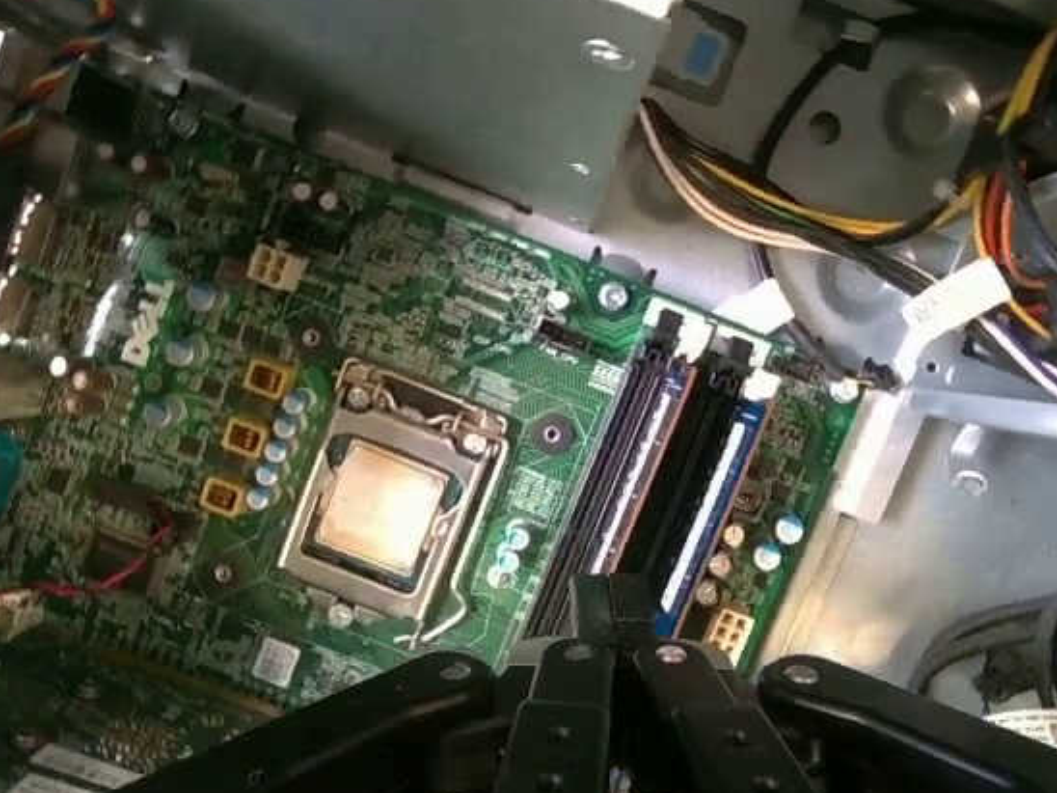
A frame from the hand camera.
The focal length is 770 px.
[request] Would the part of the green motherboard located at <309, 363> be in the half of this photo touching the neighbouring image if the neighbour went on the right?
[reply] No
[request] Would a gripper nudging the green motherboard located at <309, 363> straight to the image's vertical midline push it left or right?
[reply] Right
